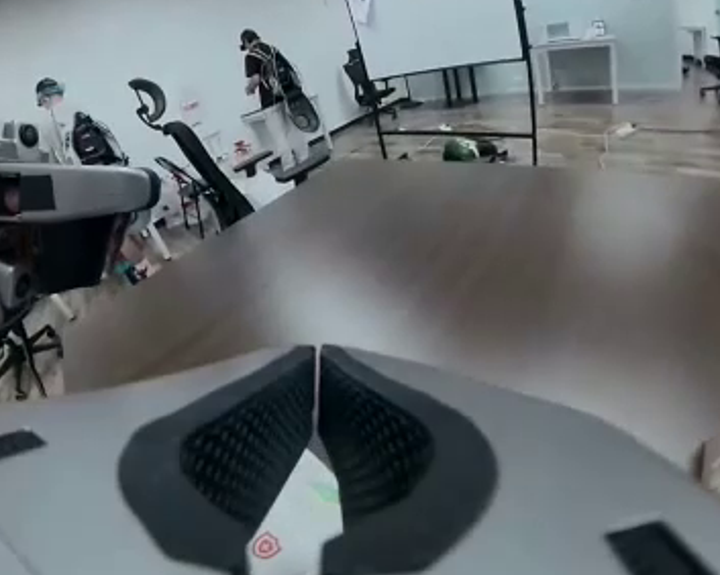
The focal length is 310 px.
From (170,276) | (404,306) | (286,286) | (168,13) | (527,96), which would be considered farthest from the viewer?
(527,96)

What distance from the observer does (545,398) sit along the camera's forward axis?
243 mm

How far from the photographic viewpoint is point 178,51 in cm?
221.7

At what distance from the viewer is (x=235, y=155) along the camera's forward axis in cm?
282.4

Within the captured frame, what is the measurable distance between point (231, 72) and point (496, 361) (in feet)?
12.448

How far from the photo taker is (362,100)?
13.295ft

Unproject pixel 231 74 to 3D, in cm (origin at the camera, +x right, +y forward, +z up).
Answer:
(-145.1, 271.8, 236.1)

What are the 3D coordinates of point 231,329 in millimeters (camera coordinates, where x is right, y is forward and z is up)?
(-163, 386, -59)

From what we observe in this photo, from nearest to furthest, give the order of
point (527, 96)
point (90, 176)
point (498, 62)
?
point (90, 176)
point (498, 62)
point (527, 96)

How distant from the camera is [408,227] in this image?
18.75 inches

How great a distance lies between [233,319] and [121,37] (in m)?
3.442

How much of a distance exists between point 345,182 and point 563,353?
0.555m

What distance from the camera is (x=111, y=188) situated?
0.421ft

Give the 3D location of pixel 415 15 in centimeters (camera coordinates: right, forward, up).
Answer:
(39.1, 138.1, 159.4)

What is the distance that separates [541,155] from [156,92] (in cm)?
255.6

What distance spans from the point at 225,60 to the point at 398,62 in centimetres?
226.7

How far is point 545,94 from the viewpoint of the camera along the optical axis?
3273 mm

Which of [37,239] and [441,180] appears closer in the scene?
[37,239]

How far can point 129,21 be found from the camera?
174.4cm

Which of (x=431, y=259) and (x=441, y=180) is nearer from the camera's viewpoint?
(x=431, y=259)

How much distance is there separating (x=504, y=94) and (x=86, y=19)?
5.313 meters

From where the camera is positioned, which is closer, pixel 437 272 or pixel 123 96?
pixel 437 272

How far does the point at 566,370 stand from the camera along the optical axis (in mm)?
254
